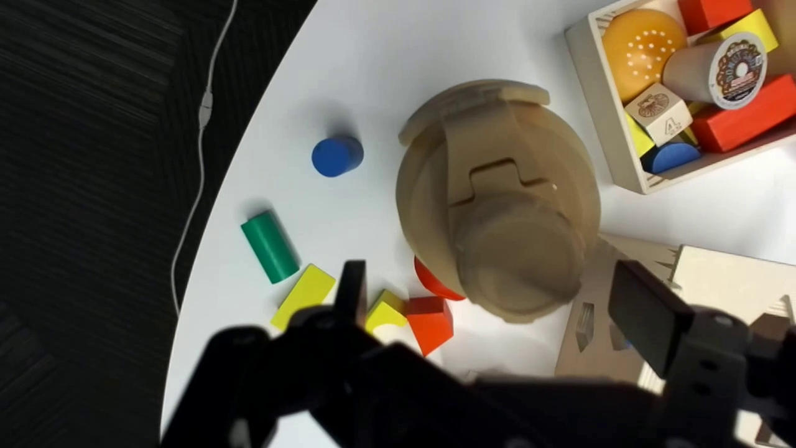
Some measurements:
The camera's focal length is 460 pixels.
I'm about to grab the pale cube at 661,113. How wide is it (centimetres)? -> 4.1
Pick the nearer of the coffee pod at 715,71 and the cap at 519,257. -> cap
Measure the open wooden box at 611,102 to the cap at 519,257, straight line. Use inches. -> 9.4
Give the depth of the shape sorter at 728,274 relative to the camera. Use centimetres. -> 26.8
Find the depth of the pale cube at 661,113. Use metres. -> 0.338
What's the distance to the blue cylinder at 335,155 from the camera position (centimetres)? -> 34.5
